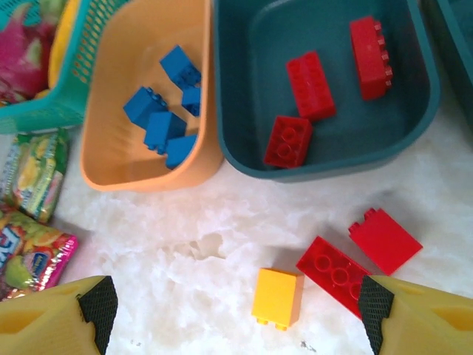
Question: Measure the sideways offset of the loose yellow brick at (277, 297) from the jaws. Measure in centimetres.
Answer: For the loose yellow brick at (277, 297): 3.2 centimetres right.

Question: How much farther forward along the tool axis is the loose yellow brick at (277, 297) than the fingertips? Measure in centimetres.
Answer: 9.7 centimetres or so.

